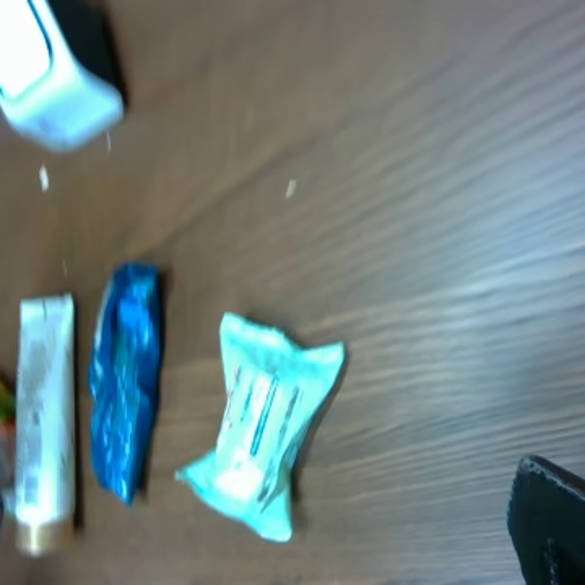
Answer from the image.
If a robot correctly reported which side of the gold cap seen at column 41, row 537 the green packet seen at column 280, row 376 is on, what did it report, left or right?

right

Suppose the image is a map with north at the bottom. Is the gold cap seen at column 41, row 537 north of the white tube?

yes

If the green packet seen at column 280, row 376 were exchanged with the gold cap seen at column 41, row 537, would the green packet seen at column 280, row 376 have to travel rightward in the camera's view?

no

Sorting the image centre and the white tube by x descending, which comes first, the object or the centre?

the centre

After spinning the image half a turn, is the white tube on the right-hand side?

yes

